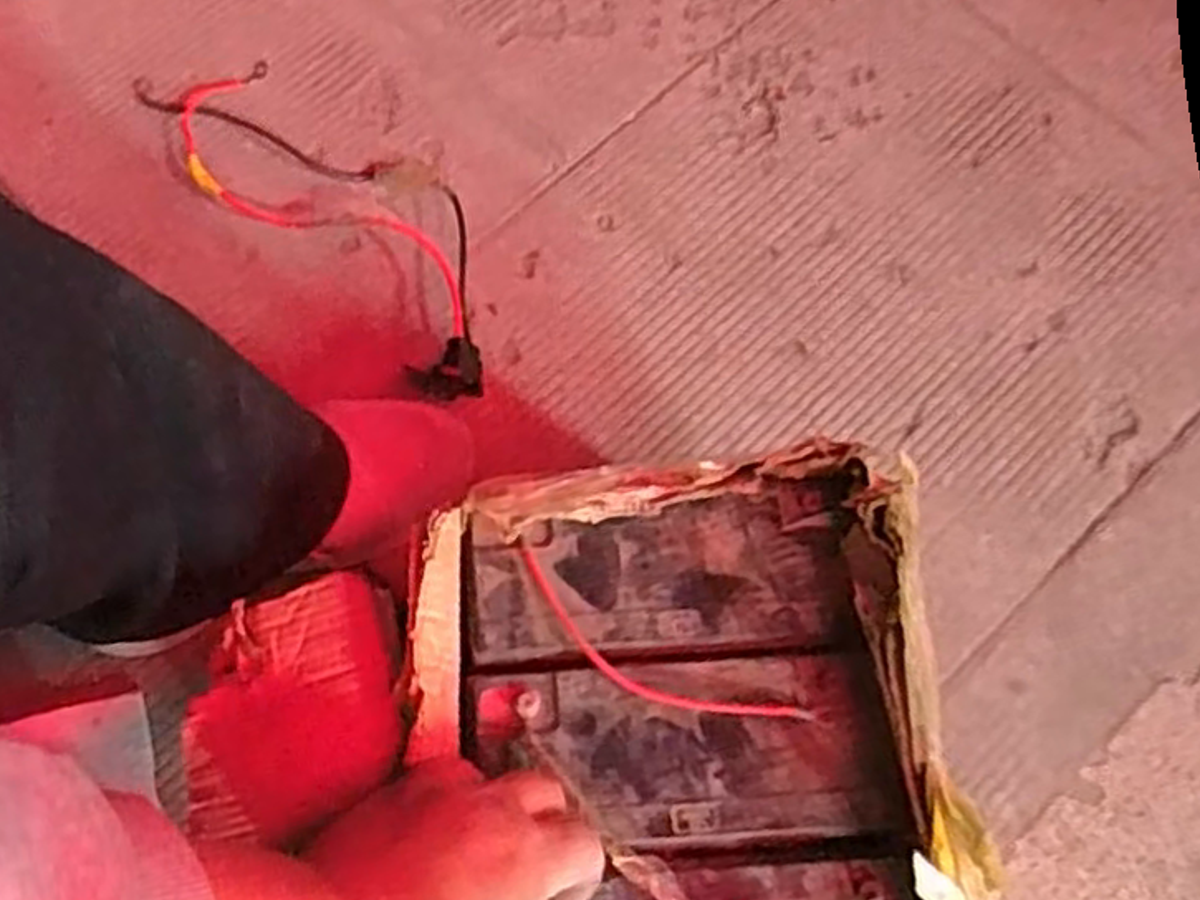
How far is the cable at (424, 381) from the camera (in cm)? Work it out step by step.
Endpoints: (143, 89), (475, 399)
True span ≈ 28.8 cm
Apparent span = √((475 − 143)² + (399 − 89)²) = 454 px
Focal length ≈ 1130 px
Depth = focal length × true span ÷ apparent span = 1130 × 28.8 ÷ 454 = 71.7 cm
